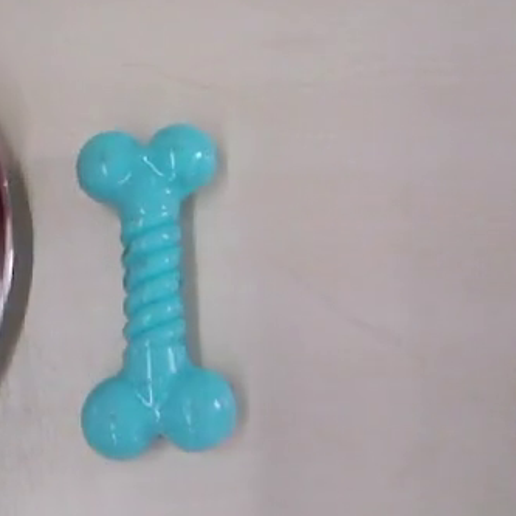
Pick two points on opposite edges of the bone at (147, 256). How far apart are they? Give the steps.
True size ≈ 12.0 cm
Edge pixels: (138, 140), (161, 436)
Size in pixels = √((161 - 138)² + (436 - 140)²) = 297 px
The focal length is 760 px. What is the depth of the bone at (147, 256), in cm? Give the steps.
Depth = focal length · true size / size in pixels = 760 · 12.0 / 297 = 30.7 cm
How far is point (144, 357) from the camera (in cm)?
29.7
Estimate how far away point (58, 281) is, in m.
0.33
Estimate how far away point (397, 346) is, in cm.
31.6
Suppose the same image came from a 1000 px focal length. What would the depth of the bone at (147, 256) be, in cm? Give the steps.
Depth = focal length · true size / size in pixels = 1000 · 12.0 / 297 = 40.4 cm
